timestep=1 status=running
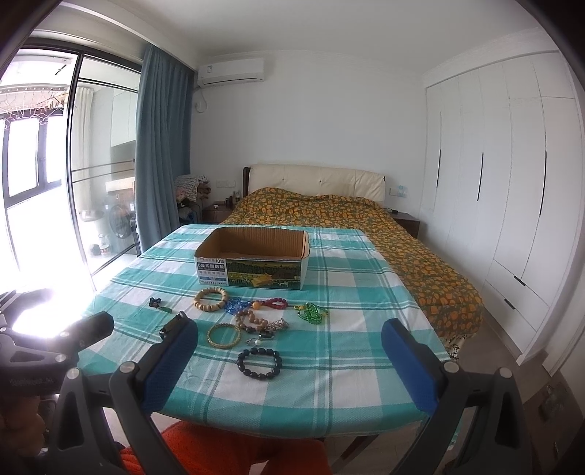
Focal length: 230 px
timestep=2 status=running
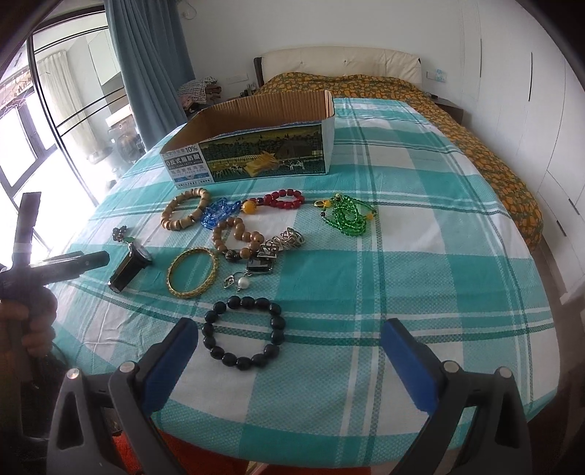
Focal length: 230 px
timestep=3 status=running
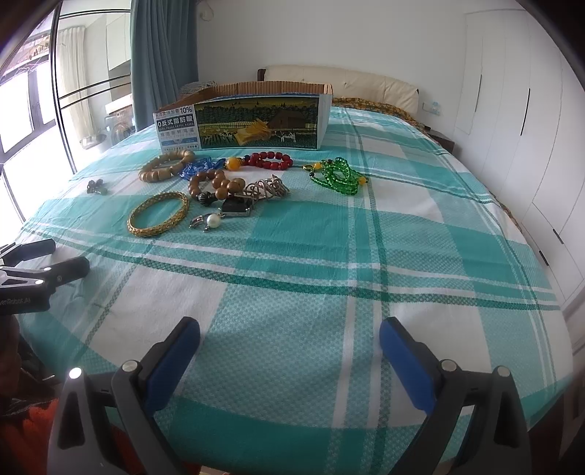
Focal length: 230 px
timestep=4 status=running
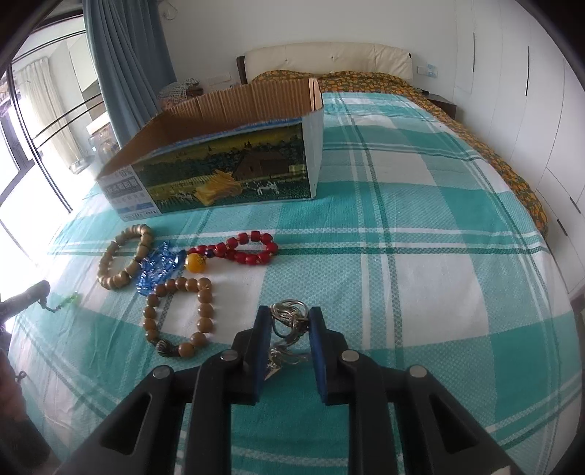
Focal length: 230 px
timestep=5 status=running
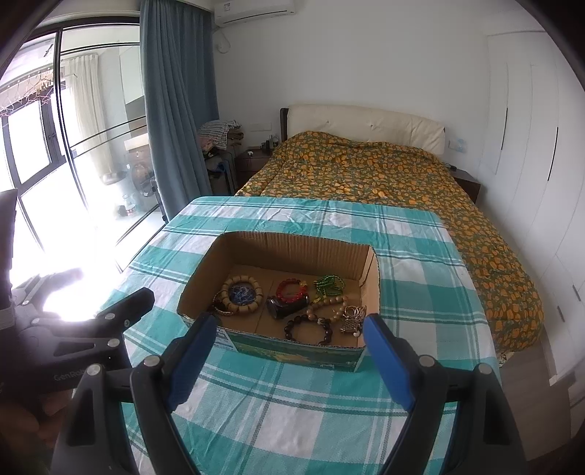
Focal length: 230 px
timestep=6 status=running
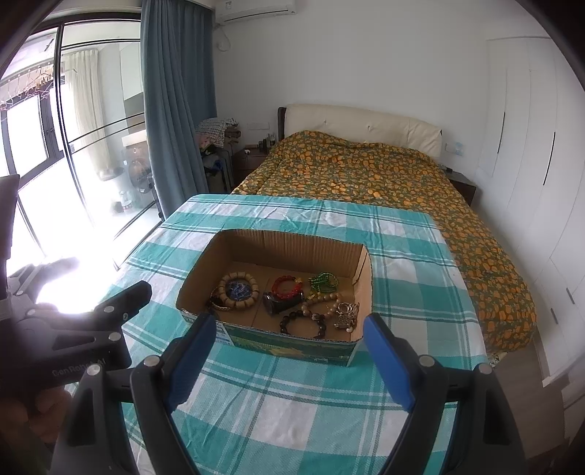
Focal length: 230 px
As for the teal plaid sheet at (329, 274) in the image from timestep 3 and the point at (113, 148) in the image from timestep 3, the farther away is the point at (113, 148) in the image from timestep 3.
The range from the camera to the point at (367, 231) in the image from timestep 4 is 0.18m.
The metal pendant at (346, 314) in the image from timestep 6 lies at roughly 0.37m from the camera.
